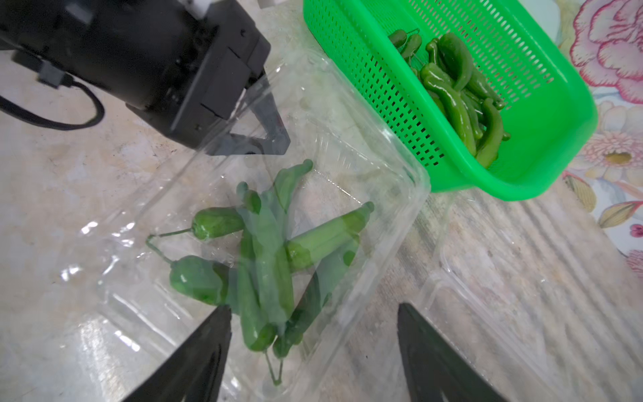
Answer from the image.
If a spotlight crossed the photo starting at the left edge, would it light the curved pepper at pixel 456,56 before or after lighting the centre?
a: after b: before
a
Was the camera aimed too far left to have the bright green basket at pixel 550,118 centred?
a: yes b: no
a
